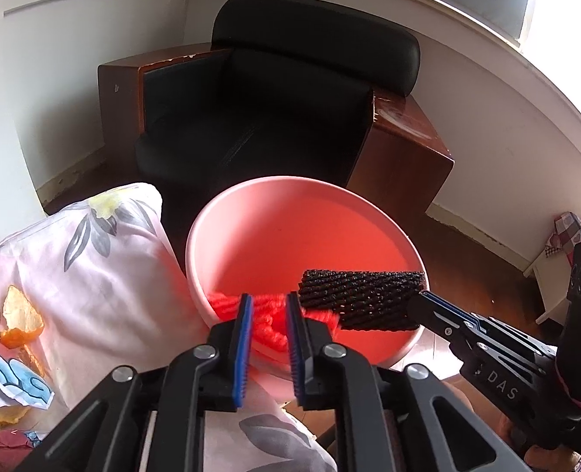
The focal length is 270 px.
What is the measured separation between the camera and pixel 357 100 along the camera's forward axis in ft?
2.610

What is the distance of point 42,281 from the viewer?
16.5cm

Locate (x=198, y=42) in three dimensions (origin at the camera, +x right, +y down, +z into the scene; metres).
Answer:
(-0.460, -1.022, 1.083)

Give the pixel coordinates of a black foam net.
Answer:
[360, 297]

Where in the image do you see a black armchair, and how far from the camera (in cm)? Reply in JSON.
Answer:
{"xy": [272, 113], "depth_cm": 83.0}

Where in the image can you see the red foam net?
(268, 320)

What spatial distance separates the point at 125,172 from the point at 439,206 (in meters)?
1.402

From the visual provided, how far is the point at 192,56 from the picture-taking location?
634 mm

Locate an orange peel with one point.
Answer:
[19, 317]

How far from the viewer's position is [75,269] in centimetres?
18.8

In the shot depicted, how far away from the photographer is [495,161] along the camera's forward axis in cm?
96.6

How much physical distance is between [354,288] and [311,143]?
62.0 cm

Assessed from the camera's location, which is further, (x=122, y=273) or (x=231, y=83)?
(x=231, y=83)

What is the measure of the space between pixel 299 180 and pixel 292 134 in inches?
19.80

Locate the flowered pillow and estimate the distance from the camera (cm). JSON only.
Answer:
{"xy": [76, 265], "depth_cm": 19.0}

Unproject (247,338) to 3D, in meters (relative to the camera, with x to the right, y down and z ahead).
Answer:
(-0.015, 0.036, 0.089)

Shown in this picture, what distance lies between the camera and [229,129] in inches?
26.86

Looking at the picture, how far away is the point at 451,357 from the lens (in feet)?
2.446

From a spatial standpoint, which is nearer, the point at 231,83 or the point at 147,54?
the point at 147,54

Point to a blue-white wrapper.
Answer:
(7, 369)

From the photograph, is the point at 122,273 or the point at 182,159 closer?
the point at 122,273

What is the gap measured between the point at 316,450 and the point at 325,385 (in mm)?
132

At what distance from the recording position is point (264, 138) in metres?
0.682
